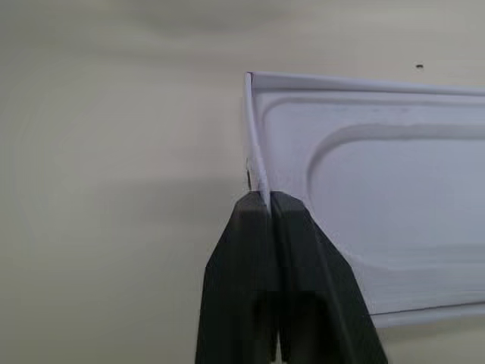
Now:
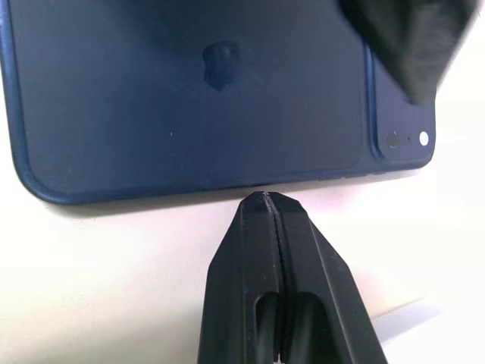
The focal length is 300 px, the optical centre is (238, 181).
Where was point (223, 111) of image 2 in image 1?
out of view
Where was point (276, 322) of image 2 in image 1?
on the gripper
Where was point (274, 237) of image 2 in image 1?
on the gripper
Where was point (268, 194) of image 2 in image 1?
on the gripper
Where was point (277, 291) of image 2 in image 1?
on the gripper
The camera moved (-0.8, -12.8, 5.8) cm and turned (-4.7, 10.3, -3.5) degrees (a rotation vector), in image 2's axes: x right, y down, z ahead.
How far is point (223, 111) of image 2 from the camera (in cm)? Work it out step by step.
Match in image 1: out of view, so can't triangulate
Depth by eye: about 10.2 cm
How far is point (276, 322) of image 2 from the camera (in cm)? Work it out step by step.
Match in image 1: it moves with the camera, so can't triangulate
Depth by eye: about 5.8 cm
